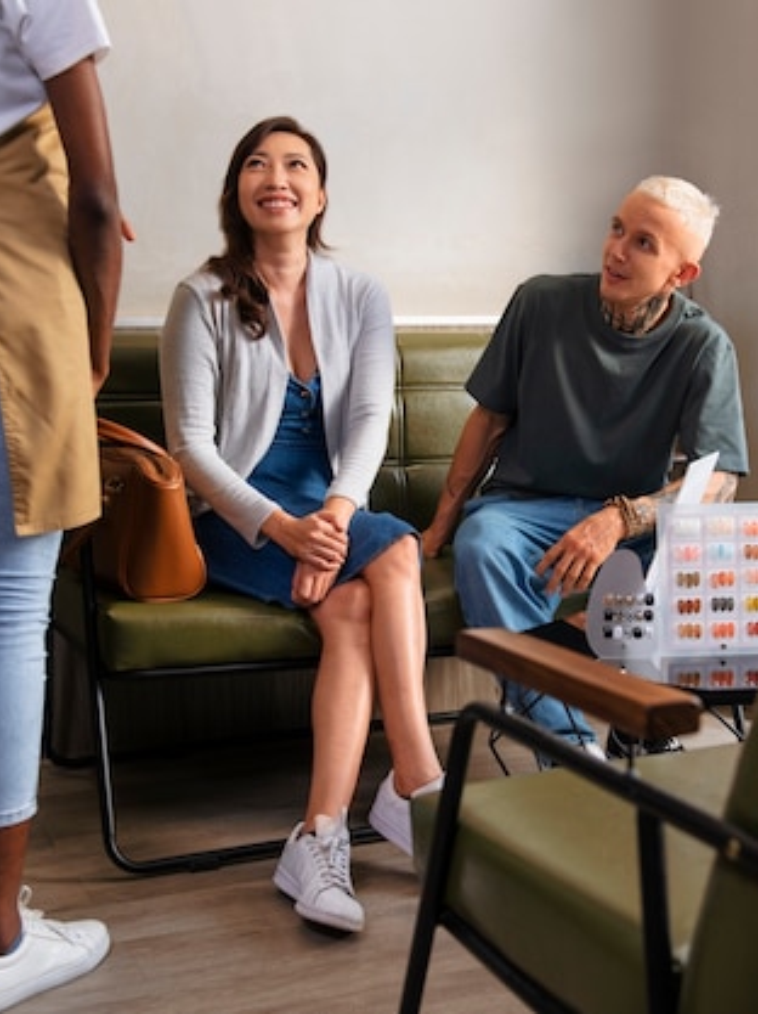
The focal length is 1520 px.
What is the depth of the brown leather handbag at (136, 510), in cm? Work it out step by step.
Edge pixels: (135, 431), (136, 601)
Physical span ≈ 31.3 cm
Span in pixels = √((136 − 135)² + (601 − 431)²) = 170 px
Depth = focal length × physical span ÷ span in pixels = 1520 × 31.3 ÷ 170 = 279.9 cm
